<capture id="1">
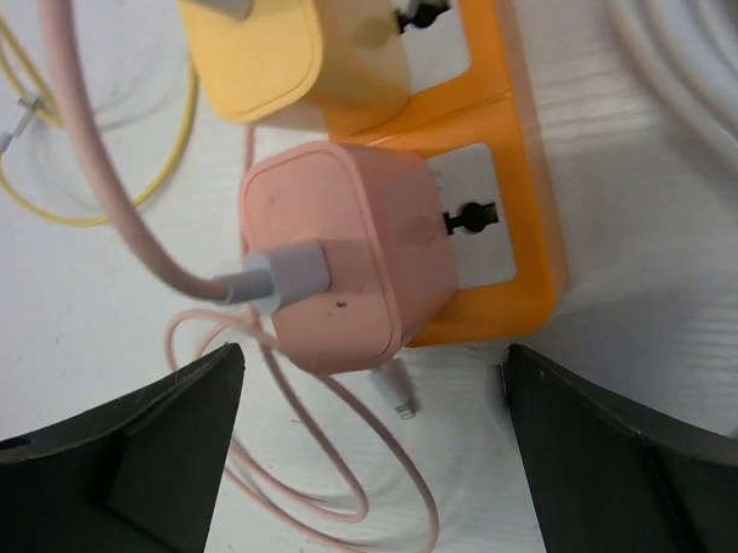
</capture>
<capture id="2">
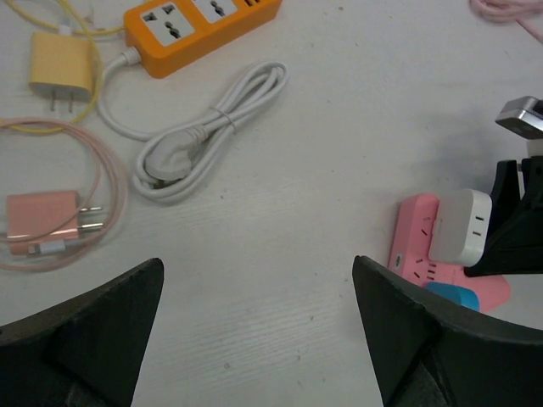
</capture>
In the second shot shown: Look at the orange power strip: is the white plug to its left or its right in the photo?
right
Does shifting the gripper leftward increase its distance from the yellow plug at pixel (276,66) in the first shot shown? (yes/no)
no
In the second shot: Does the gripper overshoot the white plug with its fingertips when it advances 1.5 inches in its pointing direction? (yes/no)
no
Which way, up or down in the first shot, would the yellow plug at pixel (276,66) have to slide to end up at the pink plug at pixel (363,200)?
down
